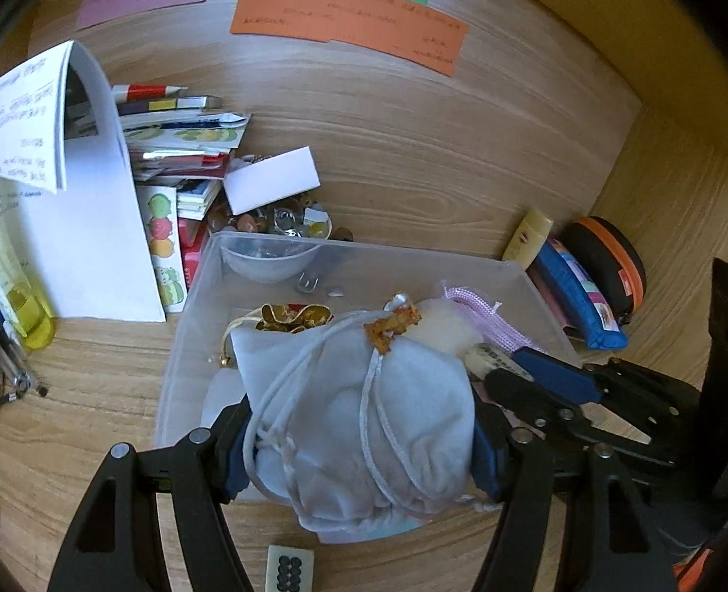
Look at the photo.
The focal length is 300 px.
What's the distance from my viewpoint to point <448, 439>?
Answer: 0.082 m
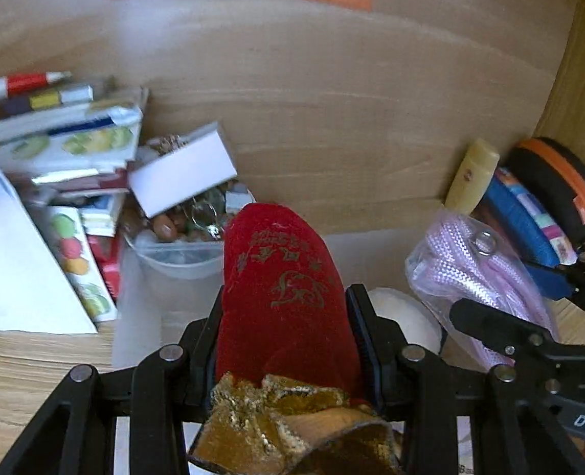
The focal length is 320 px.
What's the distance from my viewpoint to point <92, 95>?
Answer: 0.158 m
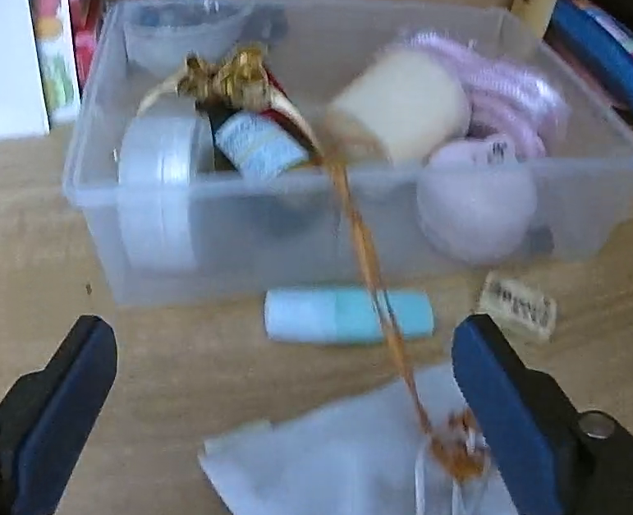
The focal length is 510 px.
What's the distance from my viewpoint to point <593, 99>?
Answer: 0.234 m
